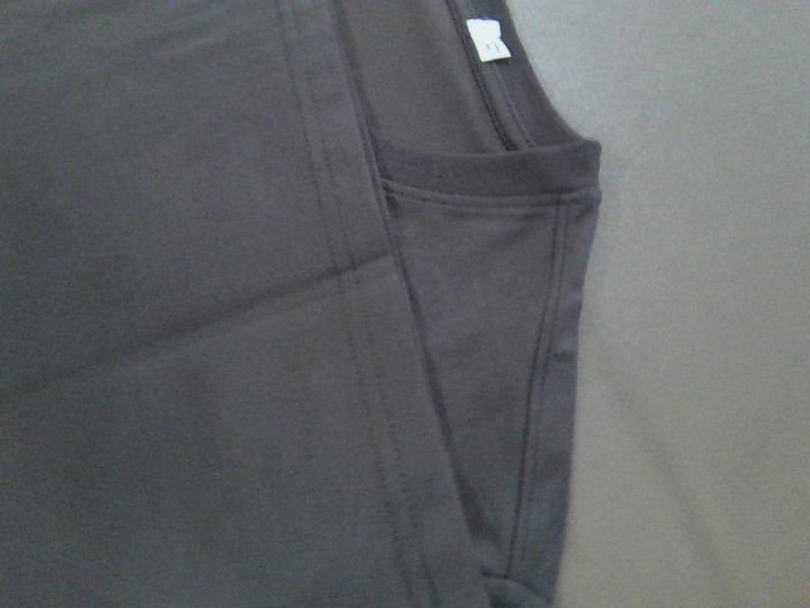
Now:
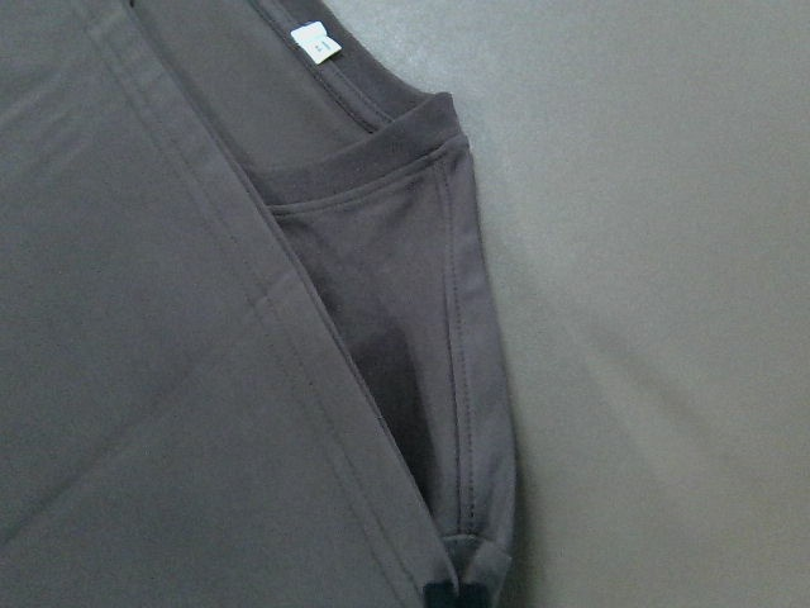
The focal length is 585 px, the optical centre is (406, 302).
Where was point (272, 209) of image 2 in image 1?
[384, 183]
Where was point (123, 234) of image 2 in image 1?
[223, 145]
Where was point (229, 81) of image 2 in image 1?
[386, 40]
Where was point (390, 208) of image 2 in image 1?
[501, 230]
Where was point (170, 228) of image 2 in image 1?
[274, 159]
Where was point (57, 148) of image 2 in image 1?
[185, 31]
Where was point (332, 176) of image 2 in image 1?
[455, 175]
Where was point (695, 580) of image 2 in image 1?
out of view
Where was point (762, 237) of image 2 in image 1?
out of view
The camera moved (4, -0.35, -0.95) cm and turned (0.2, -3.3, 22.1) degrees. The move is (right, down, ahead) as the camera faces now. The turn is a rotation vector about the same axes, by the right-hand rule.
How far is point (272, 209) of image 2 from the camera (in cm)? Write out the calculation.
Same point in image 1: (384, 183)
Lens distortion: small
With the camera's turn undone = (384, 183) rotated by (-0.2, 3.3, -22.1) degrees = (374, 196)
Parallax in x = 374 - 272 = 102 px
Pixels from centre = 374 - 406 = -32 px
Depth = (focal length * move right - pixels from centre * move ahead) / parallax = (585 * 4 - (-32) * (-0.95)) / 102 = (2340 - 30.4) / 102 = 2309.6 / 102 = 22.6 cm
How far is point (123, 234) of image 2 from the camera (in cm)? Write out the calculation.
Same point in image 1: (223, 145)
Lens distortion: small
With the camera's turn undone = (223, 145) rotated by (-0.2, 3.3, -22.1) degrees = (215, 222)
Parallax in x = 215 - 123 = 92 px
Pixels from centre = 215 - 406 = -191 px
Depth = (focal length * move right - pixels from centre * move ahead) / parallax = (585 * 4 - (-191) * (-0.95)) / 92 = (2340 - 181.45) / 92 = 2158.55 / 92 = 23.5 cm
